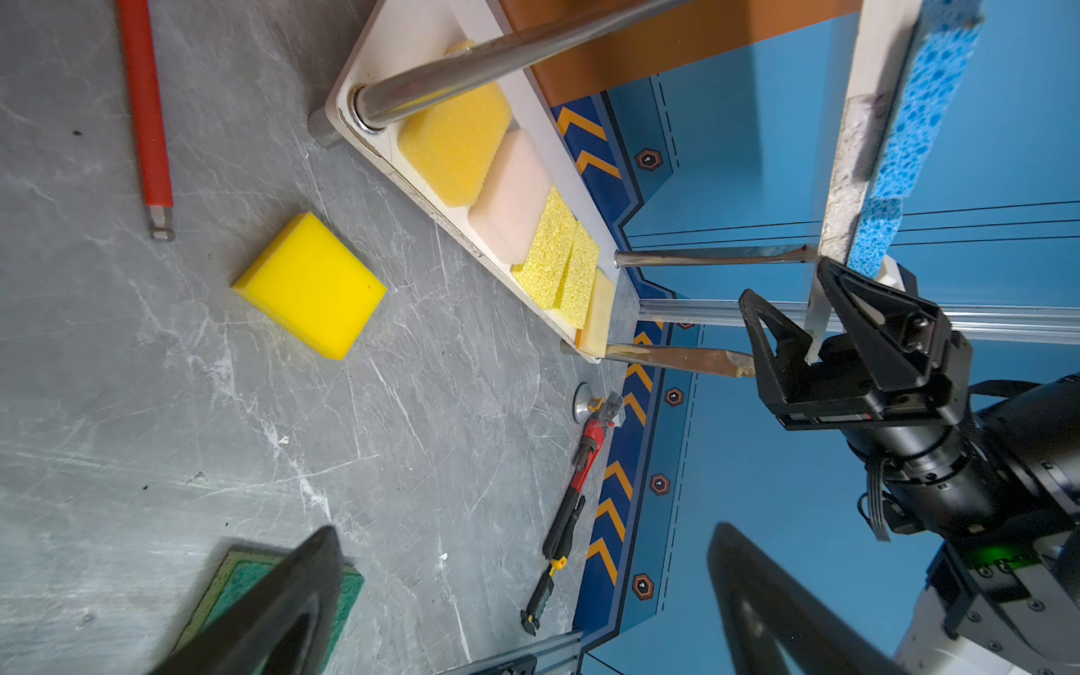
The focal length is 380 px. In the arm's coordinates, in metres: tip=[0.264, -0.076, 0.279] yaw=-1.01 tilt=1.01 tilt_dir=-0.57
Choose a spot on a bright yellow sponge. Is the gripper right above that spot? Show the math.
Bright yellow sponge: pixel (575, 289)
Going straight down, the gripper lands at: (176, 393)
Gap right in the picture ≈ 0.389 m
Gap up in the picture ≈ 0.064 m
Picture right, in the arm's axes = (cos(yaw), sin(yaw)) = (cos(-1.01), sin(-1.01)) = (0.532, -0.847)
Picture up, in the arm's axes = (-sin(yaw), cos(yaw)) = (0.847, 0.532)
Move = gap right * picture right + gap up * picture up = 0.389 * (0.532, -0.847) + 0.064 * (0.847, 0.532) = (0.261, -0.295) m
Target = tip + move = (0.264, -0.076) + (0.261, -0.295) = (0.525, -0.371) m
Distance to move = sqrt(0.261^2 + (-0.295)^2) = 0.394 m
Lined up (within 0.02 m)? 0.394 >= 0.02, so no
